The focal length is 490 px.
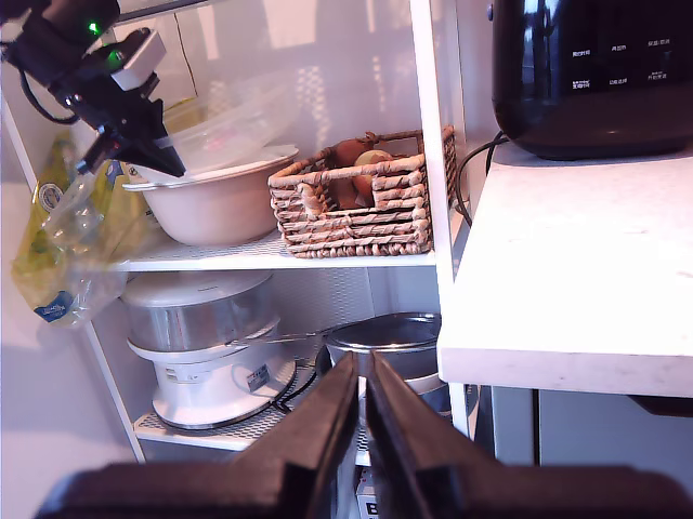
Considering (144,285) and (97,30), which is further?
(144,285)

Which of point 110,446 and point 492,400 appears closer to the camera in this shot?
point 492,400

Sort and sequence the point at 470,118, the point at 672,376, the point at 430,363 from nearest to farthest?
the point at 672,376 < the point at 430,363 < the point at 470,118

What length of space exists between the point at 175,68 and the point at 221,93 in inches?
3.60

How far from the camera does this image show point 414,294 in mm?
956

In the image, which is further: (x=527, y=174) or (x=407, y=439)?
(x=527, y=174)

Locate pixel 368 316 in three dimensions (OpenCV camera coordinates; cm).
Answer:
(3.2, 11.5, 99.7)

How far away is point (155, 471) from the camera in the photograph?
57 millimetres

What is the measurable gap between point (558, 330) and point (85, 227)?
0.752 m

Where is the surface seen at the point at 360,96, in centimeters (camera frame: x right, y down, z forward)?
(1.3, -29.6, 89.2)

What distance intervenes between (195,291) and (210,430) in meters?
0.262

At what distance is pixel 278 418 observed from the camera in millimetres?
868

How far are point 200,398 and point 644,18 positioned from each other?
0.824 m

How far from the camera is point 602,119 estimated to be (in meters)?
0.490

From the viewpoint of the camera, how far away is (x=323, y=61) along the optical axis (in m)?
0.889

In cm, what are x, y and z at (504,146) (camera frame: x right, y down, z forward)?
(20.4, -15.3, 66.6)

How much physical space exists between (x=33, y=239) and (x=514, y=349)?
74.8 cm

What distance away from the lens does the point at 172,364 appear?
855 mm

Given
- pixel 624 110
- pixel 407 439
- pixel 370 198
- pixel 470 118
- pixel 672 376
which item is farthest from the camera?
pixel 470 118

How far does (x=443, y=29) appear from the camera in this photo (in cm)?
80.0

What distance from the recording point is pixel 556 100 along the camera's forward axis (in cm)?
50.2

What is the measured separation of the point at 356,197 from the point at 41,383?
23.65 inches

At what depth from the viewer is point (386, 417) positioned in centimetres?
9.4
